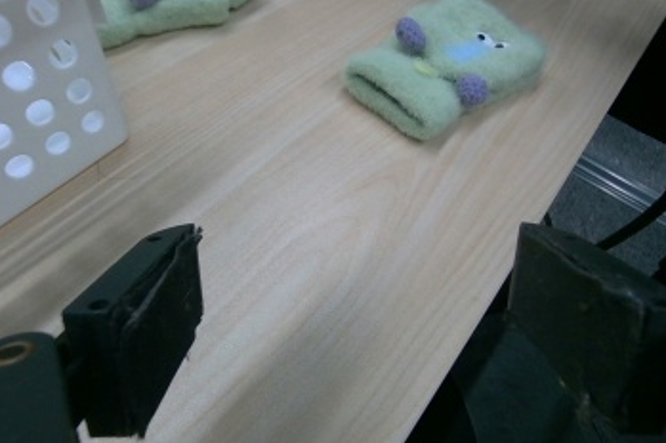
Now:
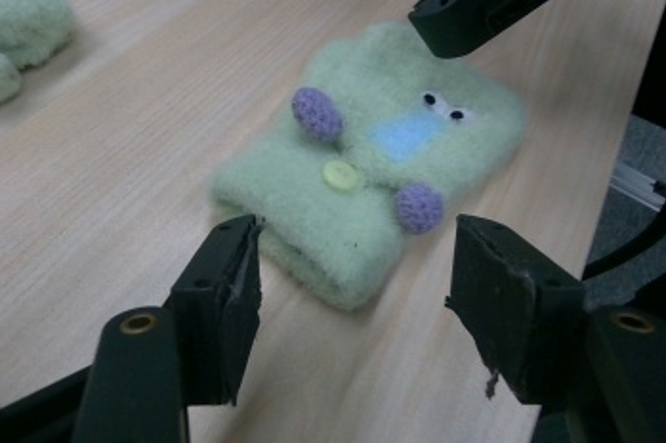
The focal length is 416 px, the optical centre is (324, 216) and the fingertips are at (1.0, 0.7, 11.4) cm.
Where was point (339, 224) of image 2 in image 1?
[423, 87]
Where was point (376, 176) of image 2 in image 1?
[445, 71]
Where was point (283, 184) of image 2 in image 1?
[391, 64]
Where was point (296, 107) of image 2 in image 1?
[399, 27]
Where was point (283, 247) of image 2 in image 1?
[388, 101]
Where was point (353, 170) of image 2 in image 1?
[431, 67]
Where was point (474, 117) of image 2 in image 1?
[510, 46]
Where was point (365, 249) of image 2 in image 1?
[438, 102]
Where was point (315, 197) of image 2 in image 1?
[410, 73]
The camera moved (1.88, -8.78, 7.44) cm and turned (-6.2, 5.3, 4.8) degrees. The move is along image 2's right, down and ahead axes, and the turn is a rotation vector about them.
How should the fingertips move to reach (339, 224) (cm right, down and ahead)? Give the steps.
Same point in image 1: (423, 87)
Lens distortion: small
Without the rotation = (423, 87) rotated by (6.2, -5.3, -4.8) degrees = (373, 32)
Parallax in y = 32 - 224 = -192 px
Pixels from centre = 32 - 216 = -184 px
Depth = (focal length * move down - pixels from centre * move ahead) / parallax = (416 * (-8.78) - (-184) * 7.44) / (-192) = (-3652.48 - (-1368.96)) / (-192) = -2283.52 / (-192) = 11.9 cm
Right of the camera = (x - centre x) * depth / focal length = (339 - 324) * 11.9 / 416 = 0.4 cm
Down from the camera = (y - centre y) * depth / focal length = (224 - 216) * 11.9 / 416 = 0.2 cm
From the fingertips = (right, down, depth) - fingertips = (0.4, 0.2, 11.9) - (1.0, 0.7, 11.4) = (-0.6, -0.5, 0.5) cm
Would closing now pinch that exact spot? maybe
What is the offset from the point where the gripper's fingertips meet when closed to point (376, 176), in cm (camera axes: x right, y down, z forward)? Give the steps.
Same point in image 1: (445, 71)
Lens distortion: small
Without the rotation = (445, 71) rotated by (6.2, -5.3, -4.8) degrees = (394, 14)
Parallax in y = 14 - 176 = -162 px
Pixels from centre = 14 - 216 = -202 px
Depth = (focal length * move down - pixels from centre * move ahead) / parallax = (416 * (-8.78) - (-202) * 7.44) / (-162) = (-3652.48 - (-1502.88)) / (-162) = -2149.6 / (-162) = 13.3 cm
Right of the camera = (x - centre x) * depth / focal length = (376 - 324) * 13.3 / 416 = 1.7 cm
Down from the camera = (y - centre y) * depth / focal length = (176 - 216) * 13.3 / 416 = -1.3 cm
From the fingertips = (right, down, depth) - fingertips = (1.7, -1.3, 13.3) - (1.0, 0.7, 11.4) = (0.7, -2.0, 1.9) cm
Would closing now pinch that exact spot? no
